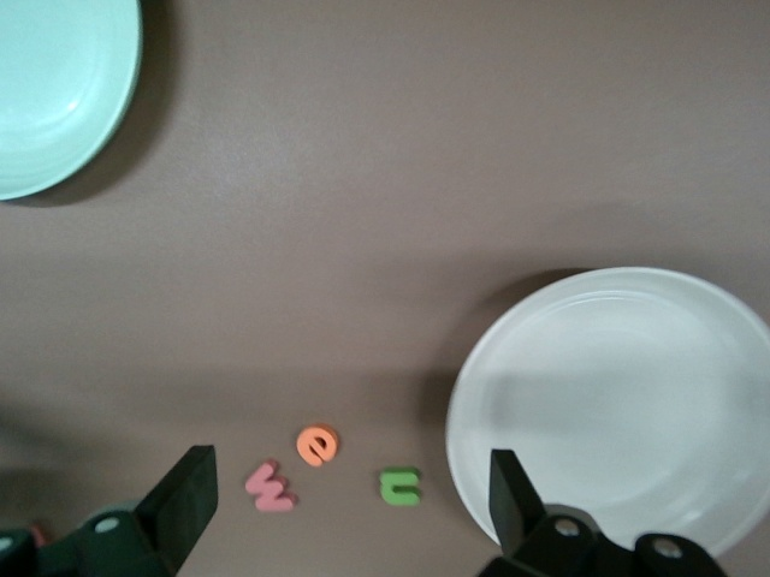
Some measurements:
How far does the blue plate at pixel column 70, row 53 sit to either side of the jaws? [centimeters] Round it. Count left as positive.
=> 17
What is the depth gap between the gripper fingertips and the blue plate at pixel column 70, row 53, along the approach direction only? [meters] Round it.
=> 0.13
